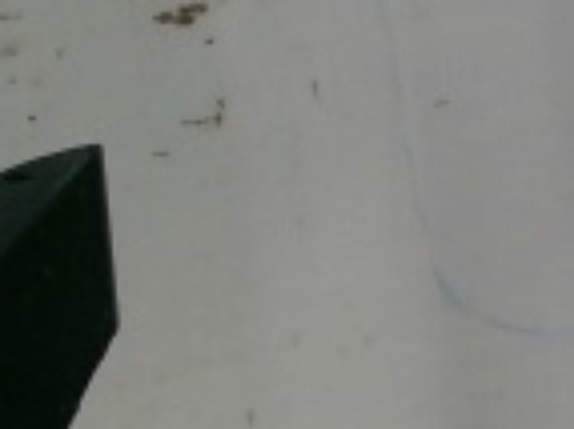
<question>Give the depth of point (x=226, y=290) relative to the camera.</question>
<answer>It's 0.273 meters away.</answer>
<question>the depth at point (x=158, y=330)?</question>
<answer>It's about 0.275 meters away.</answer>
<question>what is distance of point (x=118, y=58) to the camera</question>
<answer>Close to 0.273 meters.</answer>
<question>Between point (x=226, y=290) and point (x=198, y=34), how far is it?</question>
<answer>That's roughly 0.080 meters.</answer>
